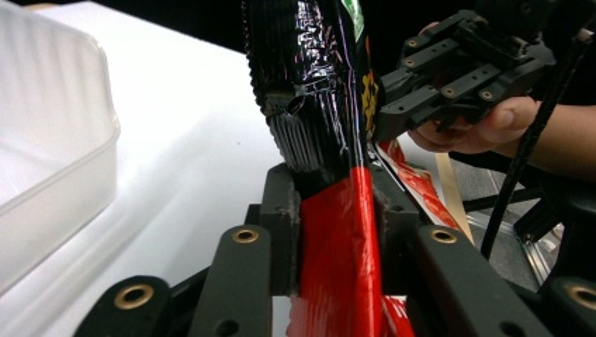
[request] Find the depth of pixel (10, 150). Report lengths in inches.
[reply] 7.9 in
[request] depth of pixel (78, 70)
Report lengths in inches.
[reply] 6.4 in
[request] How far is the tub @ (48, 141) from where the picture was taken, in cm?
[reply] 19.6 cm
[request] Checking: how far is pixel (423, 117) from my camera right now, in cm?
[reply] 18.0 cm
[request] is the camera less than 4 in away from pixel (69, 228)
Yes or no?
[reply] No
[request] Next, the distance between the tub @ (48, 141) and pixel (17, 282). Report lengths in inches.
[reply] 3.6 in
